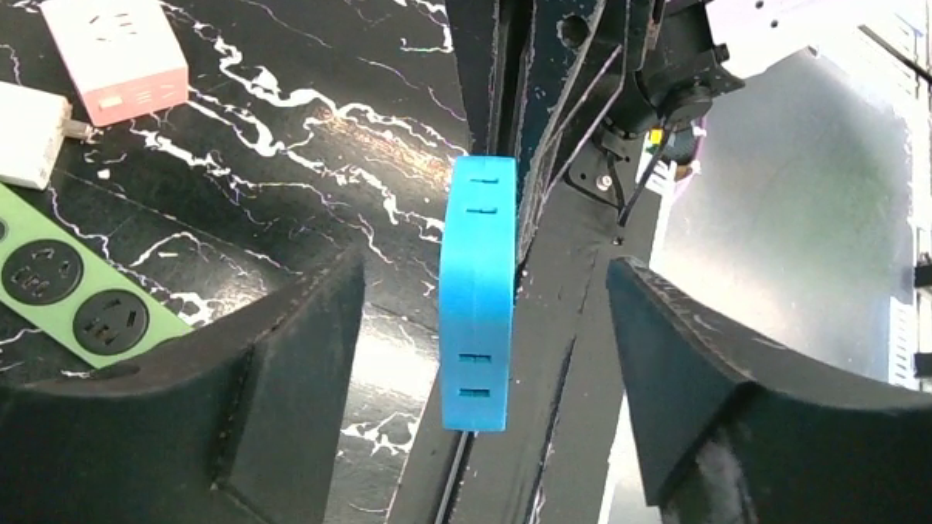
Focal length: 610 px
- How far forward along the tool axis does the pink adapter located at x=115, y=37 sit relative to the gripper's fingertips?
- The pink adapter located at x=115, y=37 lies ahead of the gripper tips, along the gripper axis, by 211 mm.
- Nearest to the fingers out of the blue plug block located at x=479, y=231 and the green power strip?
- Checking the blue plug block against the green power strip, the one nearer my gripper is the blue plug block.
- left or right for the pink adapter located at x=115, y=37
- The pink adapter located at x=115, y=37 lies to the gripper's left.
